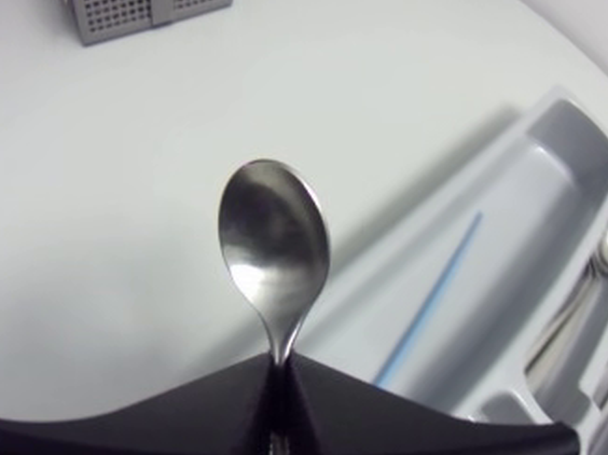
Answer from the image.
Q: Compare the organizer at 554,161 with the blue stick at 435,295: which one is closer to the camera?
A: blue stick
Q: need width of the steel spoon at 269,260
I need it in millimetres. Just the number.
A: 25
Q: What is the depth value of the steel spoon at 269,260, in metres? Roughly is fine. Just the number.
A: 0.10
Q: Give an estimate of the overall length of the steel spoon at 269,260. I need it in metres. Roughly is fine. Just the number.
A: 0.04
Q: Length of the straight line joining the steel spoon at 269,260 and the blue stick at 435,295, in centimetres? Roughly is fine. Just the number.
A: 17
